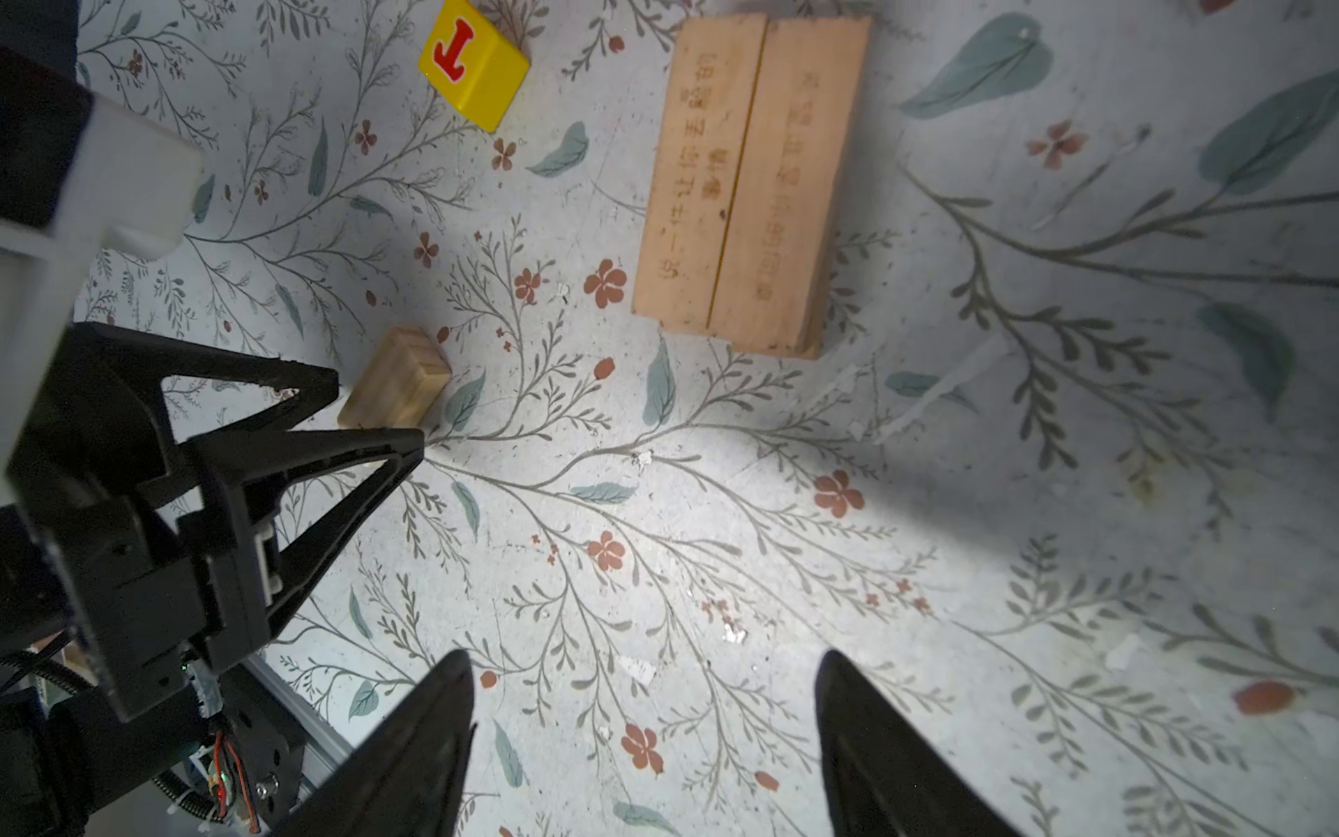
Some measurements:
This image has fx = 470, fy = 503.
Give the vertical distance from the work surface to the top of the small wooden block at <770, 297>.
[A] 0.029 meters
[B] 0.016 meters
A
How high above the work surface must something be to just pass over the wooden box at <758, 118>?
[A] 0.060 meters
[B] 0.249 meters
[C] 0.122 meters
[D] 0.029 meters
D
